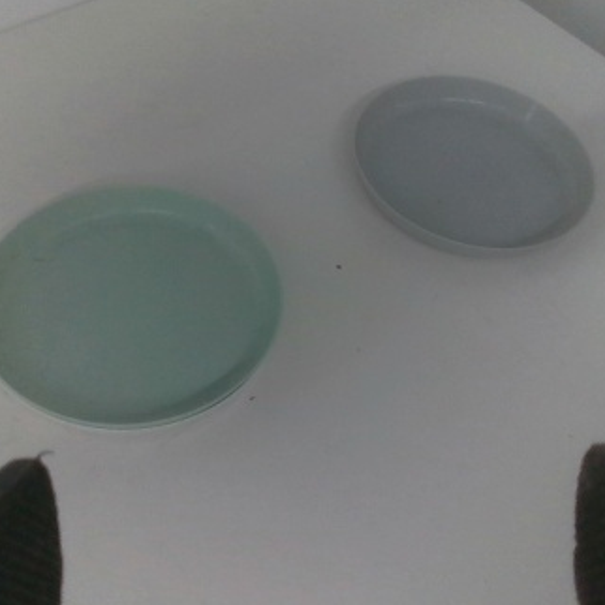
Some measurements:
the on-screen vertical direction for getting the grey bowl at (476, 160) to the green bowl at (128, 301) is down
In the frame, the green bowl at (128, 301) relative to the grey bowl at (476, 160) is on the left.
